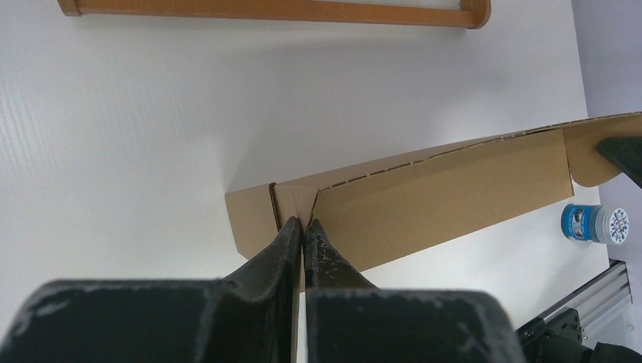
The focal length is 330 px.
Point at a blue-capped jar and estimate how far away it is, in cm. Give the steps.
Location: (594, 223)
Opposite edges: (593, 241), (597, 205)
Apparent size = √((597 − 593)² + (241 − 205)²) = 36 px
True size ≈ 6.1 cm
Depth = focal length × true size ÷ apparent size = 330 × 6.1 ÷ 36 = 55.9 cm
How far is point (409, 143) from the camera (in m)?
0.430
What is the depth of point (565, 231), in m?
0.576
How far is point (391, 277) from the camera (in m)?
0.420
